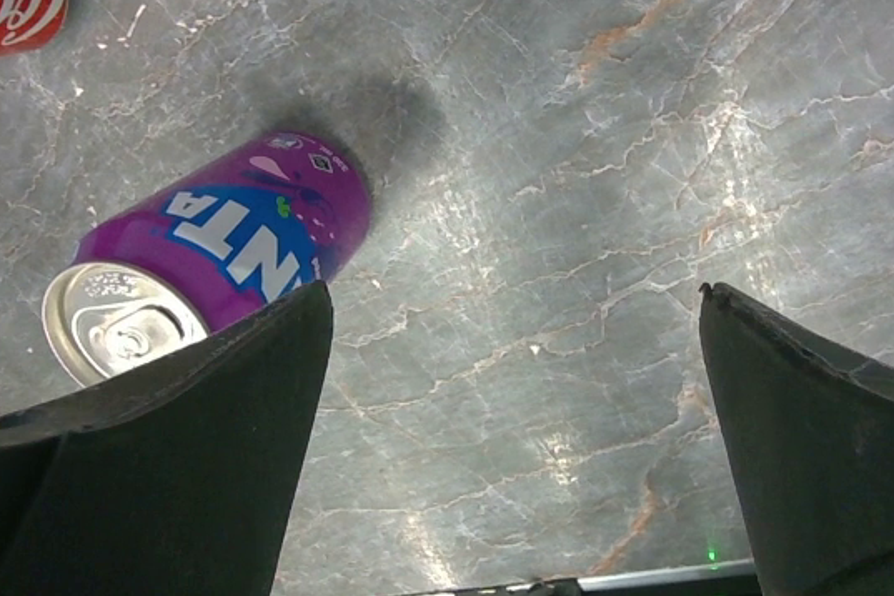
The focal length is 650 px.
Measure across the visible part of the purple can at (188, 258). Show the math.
True span ≈ 12.3 cm
Opposite edges: (43, 328), (363, 175)
Apparent span = sqrt((363 - 43)^2 + (328 - 175)^2) = 355 px
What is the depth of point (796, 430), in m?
0.10
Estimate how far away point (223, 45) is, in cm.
26.6
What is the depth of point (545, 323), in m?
0.30
